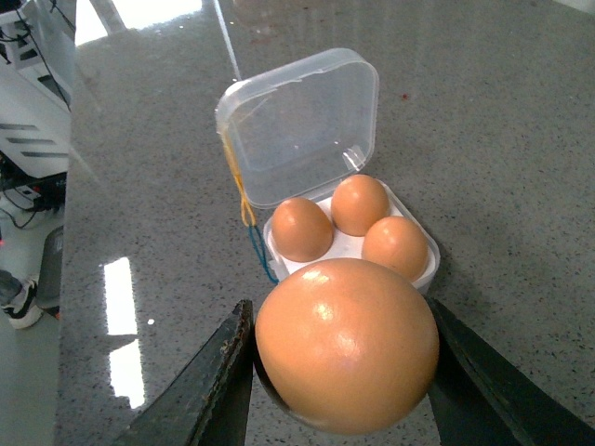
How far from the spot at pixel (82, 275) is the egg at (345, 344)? ~31.3 centimeters.
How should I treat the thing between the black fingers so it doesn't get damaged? Hold it with a light, steady grip and set it down slowly, since it may crack.
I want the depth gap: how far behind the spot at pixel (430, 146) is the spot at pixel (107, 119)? ~12.1 centimeters.
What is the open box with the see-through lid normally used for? Storing small items safely
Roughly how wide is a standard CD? About 12 cm across
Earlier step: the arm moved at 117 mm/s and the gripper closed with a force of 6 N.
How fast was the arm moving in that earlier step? The arm was moving at 117 mm/s.
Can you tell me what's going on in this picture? A gripper with black fingers holds a brown egg-like object above a speckled gray surface, near an open container holding three more.
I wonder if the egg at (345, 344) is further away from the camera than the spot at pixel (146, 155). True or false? False.
